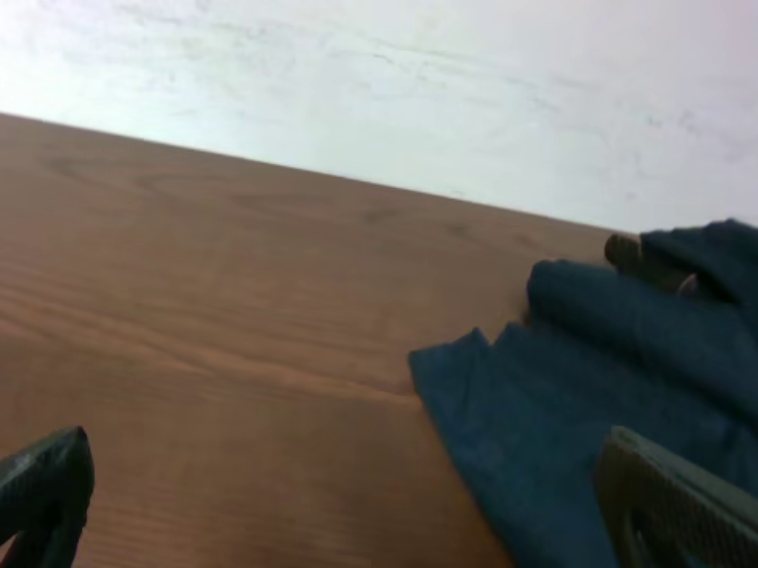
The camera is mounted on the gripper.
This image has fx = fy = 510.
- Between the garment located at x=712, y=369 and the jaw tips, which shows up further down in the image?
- The jaw tips
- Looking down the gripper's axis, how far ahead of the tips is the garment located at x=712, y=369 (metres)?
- 0.189m
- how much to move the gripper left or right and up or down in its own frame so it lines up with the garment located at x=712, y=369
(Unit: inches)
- Right 8.9in and down 4.2in
